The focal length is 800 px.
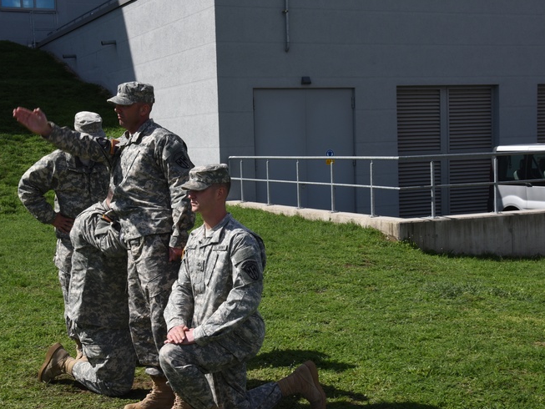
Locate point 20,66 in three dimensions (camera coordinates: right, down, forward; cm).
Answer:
(-848, -465, 2686)

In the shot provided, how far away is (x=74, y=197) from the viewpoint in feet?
21.2

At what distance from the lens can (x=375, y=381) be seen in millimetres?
5726

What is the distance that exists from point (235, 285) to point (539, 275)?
6.45 m

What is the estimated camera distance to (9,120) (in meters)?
20.8

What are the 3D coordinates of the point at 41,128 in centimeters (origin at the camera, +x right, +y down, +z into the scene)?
(-149, -49, 515)

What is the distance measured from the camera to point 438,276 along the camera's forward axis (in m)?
9.51

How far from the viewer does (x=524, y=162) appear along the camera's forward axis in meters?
14.0

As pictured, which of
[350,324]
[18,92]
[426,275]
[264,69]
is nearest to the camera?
[350,324]

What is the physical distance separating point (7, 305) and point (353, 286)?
371 centimetres

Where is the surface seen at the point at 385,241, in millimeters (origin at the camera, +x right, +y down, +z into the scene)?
(1575, 520, 11282)

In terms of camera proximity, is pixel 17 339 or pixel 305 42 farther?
pixel 305 42

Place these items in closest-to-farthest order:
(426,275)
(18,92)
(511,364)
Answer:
(511,364) < (426,275) < (18,92)

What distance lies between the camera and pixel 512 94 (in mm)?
19375

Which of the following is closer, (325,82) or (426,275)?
(426,275)

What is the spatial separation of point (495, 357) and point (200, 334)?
2.78 metres

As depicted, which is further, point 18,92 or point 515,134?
point 18,92

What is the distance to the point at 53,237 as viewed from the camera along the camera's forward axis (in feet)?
41.0

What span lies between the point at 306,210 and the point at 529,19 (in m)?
9.31

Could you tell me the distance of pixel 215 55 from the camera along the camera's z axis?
16.4m

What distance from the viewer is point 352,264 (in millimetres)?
10072

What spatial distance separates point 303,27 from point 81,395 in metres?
12.8

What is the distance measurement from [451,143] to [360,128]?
2.58 meters
